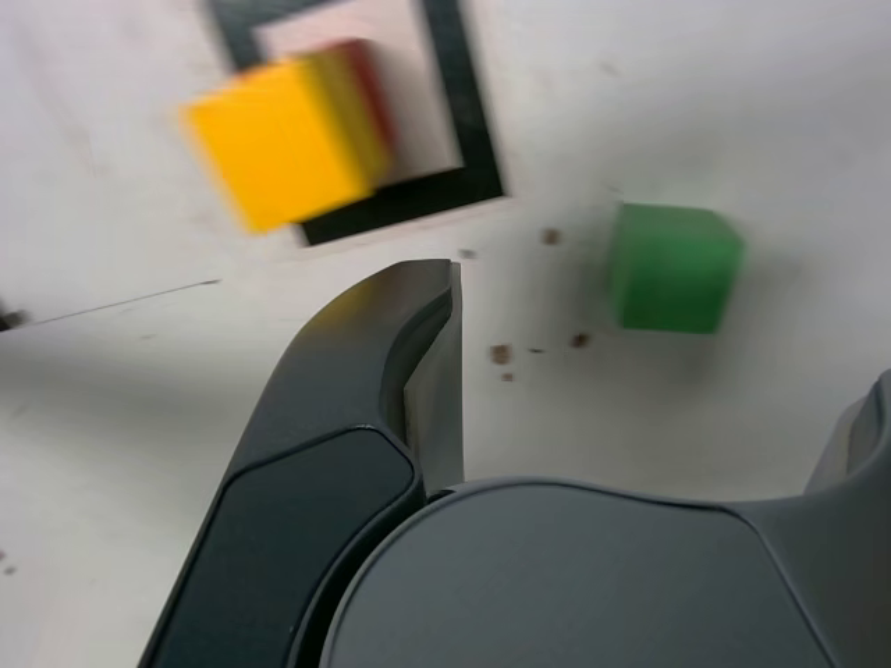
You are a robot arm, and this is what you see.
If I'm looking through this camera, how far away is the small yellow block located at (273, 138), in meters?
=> Depth: 0.152 meters.
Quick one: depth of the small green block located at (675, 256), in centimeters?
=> Estimated at 21.2 centimeters.
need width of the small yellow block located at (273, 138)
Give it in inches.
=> I'd say 1.6 inches.
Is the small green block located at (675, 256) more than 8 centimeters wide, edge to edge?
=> nope
